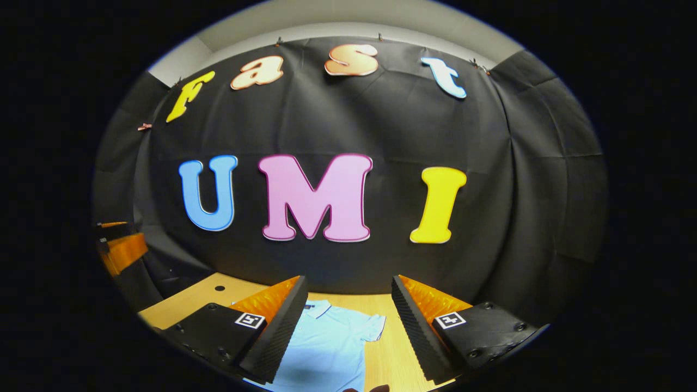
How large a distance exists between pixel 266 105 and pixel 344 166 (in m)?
0.37

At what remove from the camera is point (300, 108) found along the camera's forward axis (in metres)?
0.47

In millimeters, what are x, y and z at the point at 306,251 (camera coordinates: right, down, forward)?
(-142, 191, 552)

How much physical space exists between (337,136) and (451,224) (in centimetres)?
51.2

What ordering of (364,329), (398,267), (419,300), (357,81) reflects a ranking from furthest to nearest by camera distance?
(398,267) → (357,81) → (364,329) → (419,300)

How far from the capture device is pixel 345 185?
1.679 ft

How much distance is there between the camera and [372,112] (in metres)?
0.49

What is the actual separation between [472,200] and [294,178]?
0.62 meters

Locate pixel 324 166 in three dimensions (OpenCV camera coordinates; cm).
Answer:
(-7.2, -11.6, 50.0)

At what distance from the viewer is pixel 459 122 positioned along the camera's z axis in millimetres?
501

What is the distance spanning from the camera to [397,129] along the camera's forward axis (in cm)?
49.4

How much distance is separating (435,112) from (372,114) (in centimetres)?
24.2

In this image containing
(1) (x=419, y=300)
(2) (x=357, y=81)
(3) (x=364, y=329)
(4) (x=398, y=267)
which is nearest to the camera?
(1) (x=419, y=300)

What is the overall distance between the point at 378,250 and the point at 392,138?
41.6 cm

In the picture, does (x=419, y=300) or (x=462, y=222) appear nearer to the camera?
(x=419, y=300)

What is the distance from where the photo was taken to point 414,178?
0.52 metres

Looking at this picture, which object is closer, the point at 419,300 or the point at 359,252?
the point at 419,300

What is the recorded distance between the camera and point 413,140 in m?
0.50

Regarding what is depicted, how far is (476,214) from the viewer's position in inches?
21.19

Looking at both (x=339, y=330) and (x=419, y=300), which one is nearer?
(x=419, y=300)

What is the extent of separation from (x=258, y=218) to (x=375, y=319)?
0.55m

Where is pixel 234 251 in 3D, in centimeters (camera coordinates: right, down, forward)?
(-44.4, 22.2, 55.0)

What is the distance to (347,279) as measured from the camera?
1.958 feet
